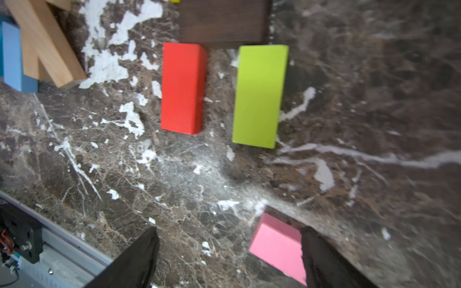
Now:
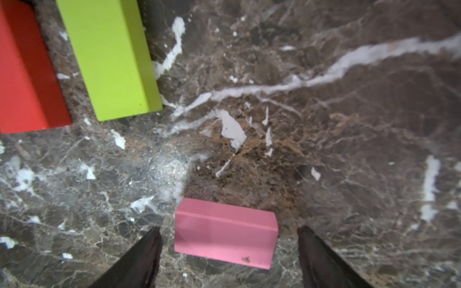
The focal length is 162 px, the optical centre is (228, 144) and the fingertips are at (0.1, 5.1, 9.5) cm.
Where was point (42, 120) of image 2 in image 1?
[191, 128]
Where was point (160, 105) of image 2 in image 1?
[274, 142]
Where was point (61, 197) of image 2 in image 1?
[167, 178]
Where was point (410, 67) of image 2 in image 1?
out of view
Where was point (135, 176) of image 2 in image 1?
[230, 183]
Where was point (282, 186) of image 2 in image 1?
[351, 233]
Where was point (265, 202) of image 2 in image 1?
[331, 240]
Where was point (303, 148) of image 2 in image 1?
[381, 210]
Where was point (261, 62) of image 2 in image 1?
[368, 136]
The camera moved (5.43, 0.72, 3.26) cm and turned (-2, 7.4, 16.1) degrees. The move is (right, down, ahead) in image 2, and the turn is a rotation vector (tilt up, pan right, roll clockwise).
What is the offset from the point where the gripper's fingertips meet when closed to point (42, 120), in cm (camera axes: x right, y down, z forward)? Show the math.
Match in image 1: (191, 128)
Lens distortion: small
Without the rotation = (191, 128) rotated by (2, -7.4, -16.1) degrees = (164, 136)
Disparity in x = 164 - 42 = 122 px
Pixels from centre = 164 - 228 = -64 px
Depth = (focal length * move right - pixels from centre * move ahead) / disparity = (162 * 5.43 - (-64) * 3.26) / 122 = (879.66 - (-208.64)) / 122 = 1088.3 / 122 = 8.9 cm
Right of the camera = (x - centre x) * depth / focal length = (42 - 228) * 8.9 / 162 = -10.2 cm
Down from the camera = (y - centre y) * depth / focal length = (120 - 144) * 8.9 / 162 = -1.3 cm
Offset = (right, down, depth) - fingertips = (-10.2, -1.3, 8.9) - (0.1, 5.1, 9.5) = (-10.3, -6.4, -0.6) cm
Would closing now pinch that exact spot? no
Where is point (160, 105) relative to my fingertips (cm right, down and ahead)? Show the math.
Match in image 1: (274, 142)
Lens distortion: small
Without the rotation = (274, 142) rotated by (2, -7.4, -16.1) degrees = (249, 127)
Disparity in x = 249 - 160 = 89 px
Pixels from centre = 249 - 228 = 21 px
Depth = (focal length * move right - pixels from centre * move ahead) / disparity = (162 * 5.43 - 21 * 3.26) / 89 = (879.66 - 68.46) / 89 = 811.2 / 89 = 9.1 cm
Right of the camera = (x - centre x) * depth / focal length = (160 - 228) * 9.1 / 162 = -3.8 cm
Down from the camera = (y - centre y) * depth / focal length = (105 - 144) * 9.1 / 162 = -2.2 cm
Offset = (right, down, depth) - fingertips = (-3.8, -2.2, 9.1) - (0.1, 5.1, 9.5) = (-3.9, -7.3, -0.4) cm
Would closing now pinch that exact spot? no
